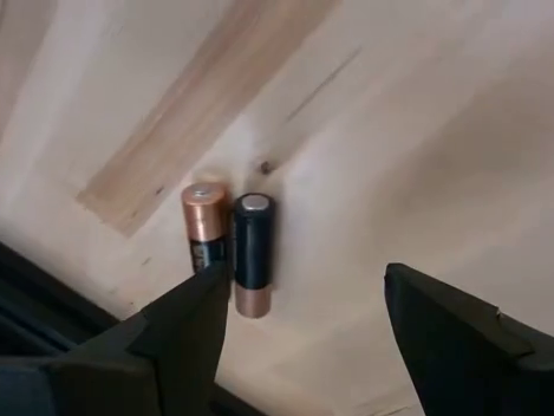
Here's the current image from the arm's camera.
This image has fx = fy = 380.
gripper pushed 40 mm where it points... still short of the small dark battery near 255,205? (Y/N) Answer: N
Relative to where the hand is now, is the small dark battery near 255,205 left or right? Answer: left
